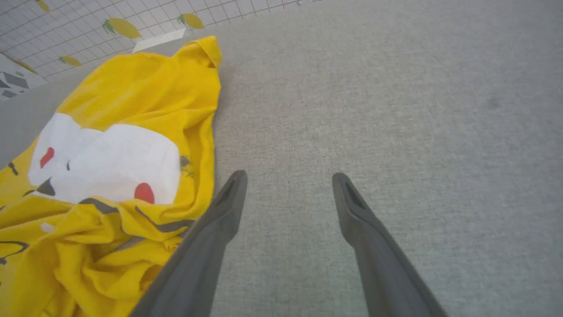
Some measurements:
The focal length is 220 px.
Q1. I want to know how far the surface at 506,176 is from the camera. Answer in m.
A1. 0.137 metres

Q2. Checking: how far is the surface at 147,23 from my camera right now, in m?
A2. 0.733 metres

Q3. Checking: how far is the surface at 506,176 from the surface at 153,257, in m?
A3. 0.246 metres

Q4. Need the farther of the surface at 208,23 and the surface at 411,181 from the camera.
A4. The surface at 208,23

